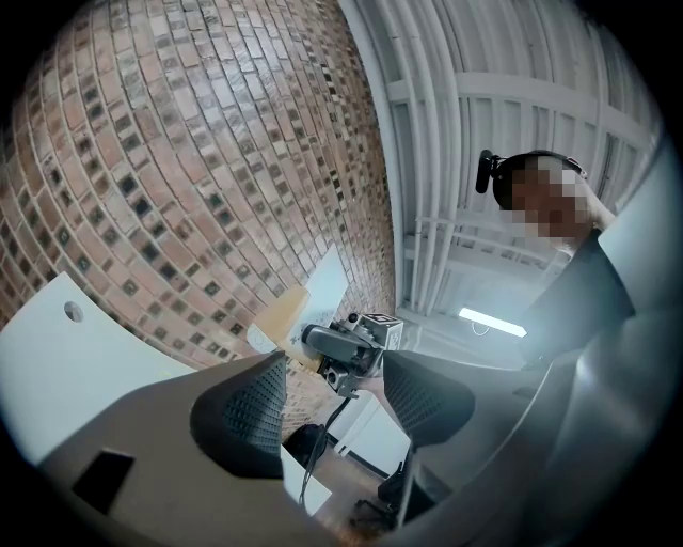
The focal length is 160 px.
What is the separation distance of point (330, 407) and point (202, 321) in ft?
6.84

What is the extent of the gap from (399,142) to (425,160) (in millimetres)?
545

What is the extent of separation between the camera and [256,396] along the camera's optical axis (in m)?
0.08

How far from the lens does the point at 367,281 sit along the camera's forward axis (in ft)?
4.46

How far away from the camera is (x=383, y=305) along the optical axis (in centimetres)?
192.4

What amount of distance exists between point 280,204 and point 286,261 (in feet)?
0.78

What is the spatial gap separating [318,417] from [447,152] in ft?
10.05

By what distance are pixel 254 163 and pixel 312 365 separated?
60.0cm

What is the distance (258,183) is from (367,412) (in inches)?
122.09

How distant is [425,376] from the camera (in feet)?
0.23

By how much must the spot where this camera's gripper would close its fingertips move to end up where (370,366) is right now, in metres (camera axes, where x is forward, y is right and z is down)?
(0.109, 0.042, 0.093)

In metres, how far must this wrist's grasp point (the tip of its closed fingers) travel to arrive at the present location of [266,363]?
0.06

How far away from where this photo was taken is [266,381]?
0.291 feet

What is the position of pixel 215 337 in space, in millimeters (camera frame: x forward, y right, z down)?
(499, -465, 254)

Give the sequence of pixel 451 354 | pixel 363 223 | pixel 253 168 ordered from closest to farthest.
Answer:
pixel 253 168, pixel 363 223, pixel 451 354

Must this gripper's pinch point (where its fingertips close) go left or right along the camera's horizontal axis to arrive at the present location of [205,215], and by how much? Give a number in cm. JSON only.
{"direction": "left", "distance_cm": 40.3}

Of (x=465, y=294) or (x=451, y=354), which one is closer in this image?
(x=465, y=294)

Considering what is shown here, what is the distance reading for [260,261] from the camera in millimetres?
583

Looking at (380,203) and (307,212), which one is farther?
(380,203)

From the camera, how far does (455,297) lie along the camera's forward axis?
7.575 feet

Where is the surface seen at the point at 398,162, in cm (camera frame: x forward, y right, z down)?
(144.7, 64.0, -112.6)

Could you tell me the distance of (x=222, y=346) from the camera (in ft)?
1.74

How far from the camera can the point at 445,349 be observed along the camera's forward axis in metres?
2.40

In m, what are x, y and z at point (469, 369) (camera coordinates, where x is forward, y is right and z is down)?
(0.062, 0.068, 0.051)

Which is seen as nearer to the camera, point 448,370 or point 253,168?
point 448,370

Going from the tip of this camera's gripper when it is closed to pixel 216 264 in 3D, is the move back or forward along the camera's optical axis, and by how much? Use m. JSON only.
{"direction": "forward", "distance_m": 0.345}

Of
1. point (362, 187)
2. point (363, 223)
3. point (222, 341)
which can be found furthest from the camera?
point (363, 223)
